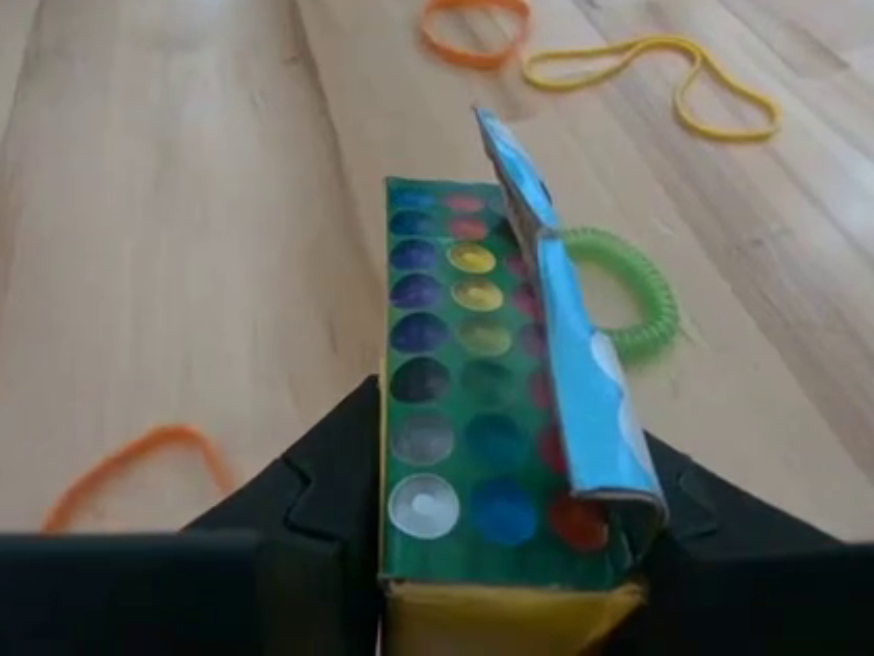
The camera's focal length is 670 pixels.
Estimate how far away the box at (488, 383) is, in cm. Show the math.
Real size: about 2.7 cm
Edges: (385, 383), (623, 383)
Size in pixels = 623 - 385 = 238 px
Distance from the camera = focal length * real size / size in pixels = 670 * 2.7 / 238 = 7.6 cm
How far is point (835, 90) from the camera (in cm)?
28.6
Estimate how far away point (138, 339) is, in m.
0.215
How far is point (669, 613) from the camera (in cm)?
6.2
